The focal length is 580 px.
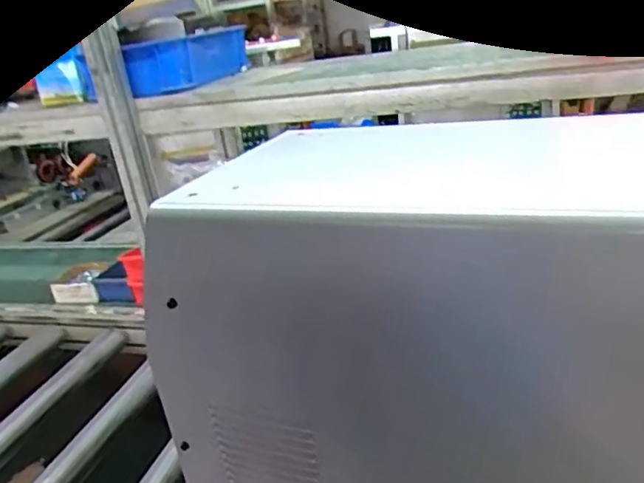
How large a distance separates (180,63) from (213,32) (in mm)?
134

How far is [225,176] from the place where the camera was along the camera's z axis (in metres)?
0.446

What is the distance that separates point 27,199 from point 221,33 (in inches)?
46.46

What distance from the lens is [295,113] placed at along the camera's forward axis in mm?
866

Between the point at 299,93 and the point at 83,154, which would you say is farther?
the point at 83,154

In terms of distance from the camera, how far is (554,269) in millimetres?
407

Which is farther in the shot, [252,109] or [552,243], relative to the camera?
[252,109]

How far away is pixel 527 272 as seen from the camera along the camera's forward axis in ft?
1.359

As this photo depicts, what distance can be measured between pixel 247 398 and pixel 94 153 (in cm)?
174.5

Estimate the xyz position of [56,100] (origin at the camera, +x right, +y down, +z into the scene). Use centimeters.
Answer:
(-45.2, -24.1, 98.5)

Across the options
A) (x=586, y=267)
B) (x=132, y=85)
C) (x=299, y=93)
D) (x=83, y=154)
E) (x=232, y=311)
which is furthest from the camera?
(x=83, y=154)

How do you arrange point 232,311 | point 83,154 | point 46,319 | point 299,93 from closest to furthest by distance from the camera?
point 232,311, point 299,93, point 46,319, point 83,154

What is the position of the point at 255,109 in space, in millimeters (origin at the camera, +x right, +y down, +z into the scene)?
(-100, -197, 862)

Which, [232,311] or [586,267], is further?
[232,311]

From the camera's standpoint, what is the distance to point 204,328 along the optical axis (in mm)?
449

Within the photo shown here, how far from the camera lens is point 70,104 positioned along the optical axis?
99.2 centimetres

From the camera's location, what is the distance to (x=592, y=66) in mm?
739

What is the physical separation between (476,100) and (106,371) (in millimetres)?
810

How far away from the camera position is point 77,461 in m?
0.797

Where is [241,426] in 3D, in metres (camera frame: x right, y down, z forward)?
(-0.067, 0.156, 0.486)

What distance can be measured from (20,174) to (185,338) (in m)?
1.642

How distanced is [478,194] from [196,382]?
0.881 feet

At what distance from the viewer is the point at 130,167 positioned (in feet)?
3.149
